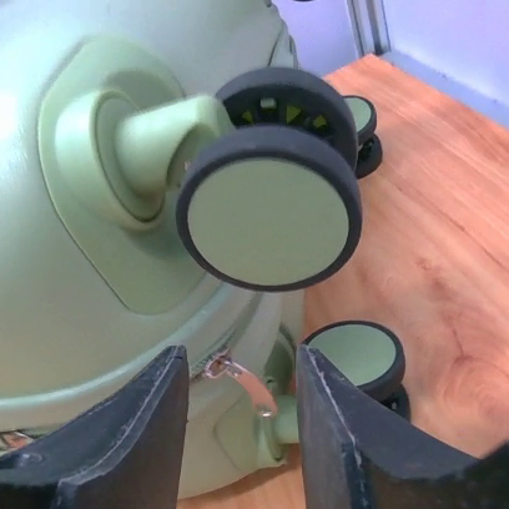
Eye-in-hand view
<question>Say the depth of the wheel at column 267, row 217. In centimetres, please.</question>
<answer>From where the picture was taken, the wheel at column 267, row 217 is about 15.2 cm away.</answer>
<question>6.7 cm of clearance, enough for the wheel at column 267, row 217?</question>
<answer>Yes.</answer>
